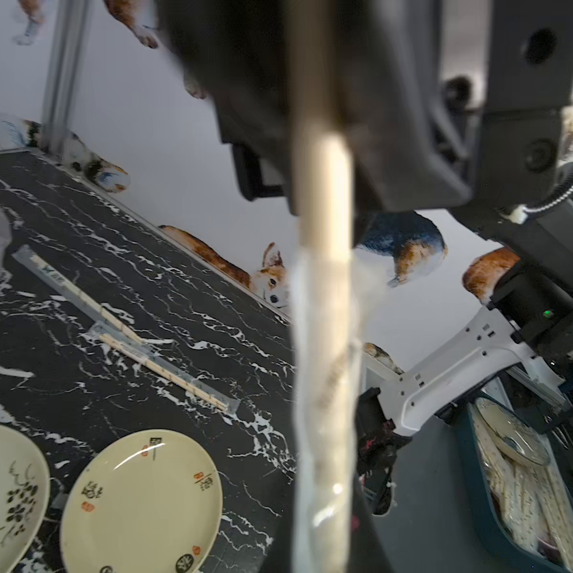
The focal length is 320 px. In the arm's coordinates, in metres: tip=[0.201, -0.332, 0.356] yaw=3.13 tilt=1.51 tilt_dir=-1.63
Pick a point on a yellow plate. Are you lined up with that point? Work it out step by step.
Yellow plate: pixel (143, 506)
Spot straight below the gripper: below the picture
Offset right in the picture ≈ -0.009 m
Offset up in the picture ≈ 0.121 m
Picture right, in the arm's axes = (cos(yaw), sin(yaw)) = (cos(3.13), sin(3.13)) = (-1.000, 0.012)
Picture up, in the arm's axes = (-sin(yaw), cos(yaw)) = (-0.012, -1.000)
Move = offset right × picture right + offset up × picture up = -0.009 × (-1.000, 0.012) + 0.121 × (-0.012, -1.000) = (0.008, -0.121) m
Goal = tip + move = (0.201, -0.332) + (0.008, -0.121) = (0.209, -0.453) m
Distance to move = √(0.008² + (-0.121)²) = 0.121 m
Lined up (within 0.02 m)? 0.121 ≥ 0.02, so no
